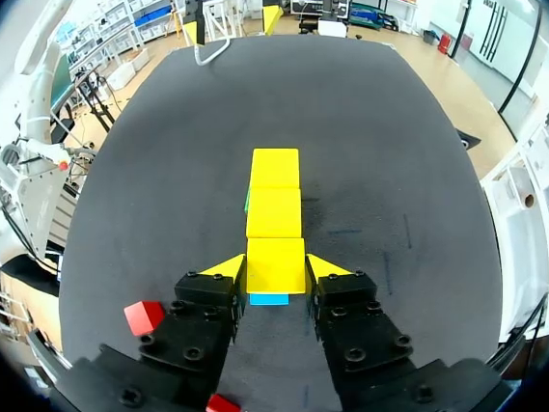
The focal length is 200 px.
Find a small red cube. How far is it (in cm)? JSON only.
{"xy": [145, 315], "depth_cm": 12.4}
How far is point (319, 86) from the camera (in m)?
0.315
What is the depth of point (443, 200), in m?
0.201
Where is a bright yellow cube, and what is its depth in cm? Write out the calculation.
Pixel: (273, 216)
Edge pixels: (248, 212), (300, 212)
Apparent size = 300 - 248 = 52 px
Real size: about 2.9 cm
Distance from the camera = focal length * real size / apparent size = 200 * 2.9 / 52 = 11.2 cm
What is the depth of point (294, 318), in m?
0.152
